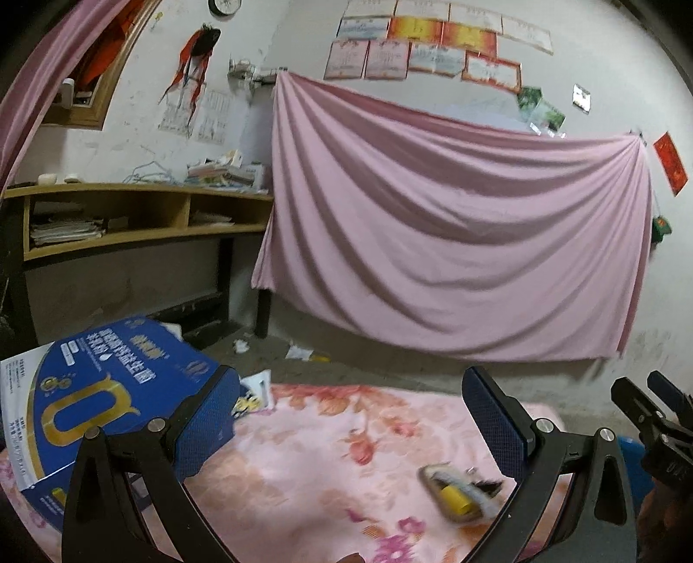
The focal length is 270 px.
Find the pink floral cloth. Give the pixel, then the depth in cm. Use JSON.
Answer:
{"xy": [329, 455], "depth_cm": 19.7}

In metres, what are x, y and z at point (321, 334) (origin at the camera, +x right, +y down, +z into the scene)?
(-0.125, 0.202, 1.240)

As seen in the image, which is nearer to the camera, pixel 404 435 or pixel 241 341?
pixel 404 435

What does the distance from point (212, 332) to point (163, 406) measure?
1252mm

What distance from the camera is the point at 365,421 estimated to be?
0.829ft

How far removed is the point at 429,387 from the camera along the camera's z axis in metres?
1.12

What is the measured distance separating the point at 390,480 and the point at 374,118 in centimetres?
111.0

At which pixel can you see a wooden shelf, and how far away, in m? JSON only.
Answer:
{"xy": [130, 217], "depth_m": 0.623}

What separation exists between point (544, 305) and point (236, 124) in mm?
1635

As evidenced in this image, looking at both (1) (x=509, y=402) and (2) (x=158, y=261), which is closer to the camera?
(1) (x=509, y=402)

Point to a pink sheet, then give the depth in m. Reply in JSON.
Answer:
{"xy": [455, 238], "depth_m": 0.933}

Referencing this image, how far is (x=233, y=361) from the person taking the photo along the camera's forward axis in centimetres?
103.8

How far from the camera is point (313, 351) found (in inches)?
50.05

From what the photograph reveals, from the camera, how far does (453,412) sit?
0.917 ft

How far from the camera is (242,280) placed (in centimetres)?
130.9

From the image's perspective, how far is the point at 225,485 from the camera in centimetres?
13.7

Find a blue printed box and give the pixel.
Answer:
(100,412)

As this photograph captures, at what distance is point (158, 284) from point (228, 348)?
438 millimetres

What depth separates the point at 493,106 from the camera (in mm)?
787

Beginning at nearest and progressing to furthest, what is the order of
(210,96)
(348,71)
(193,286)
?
(210,96)
(348,71)
(193,286)

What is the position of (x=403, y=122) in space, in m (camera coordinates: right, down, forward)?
(0.220, -0.663, 0.876)
